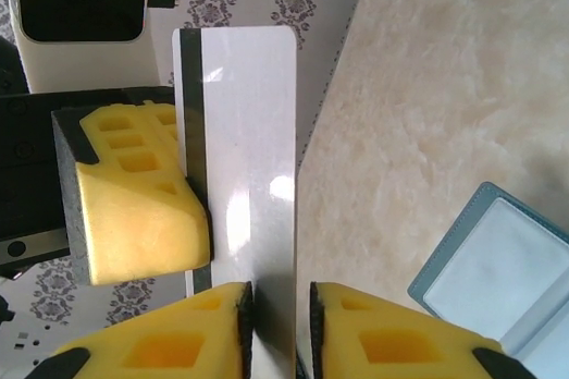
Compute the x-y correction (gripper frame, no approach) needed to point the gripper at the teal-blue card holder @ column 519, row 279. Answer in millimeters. Move the gripper 151 millimeters to the right and 122 millimeters down.
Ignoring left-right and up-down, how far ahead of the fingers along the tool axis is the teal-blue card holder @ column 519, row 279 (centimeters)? Still 13.3 centimeters.
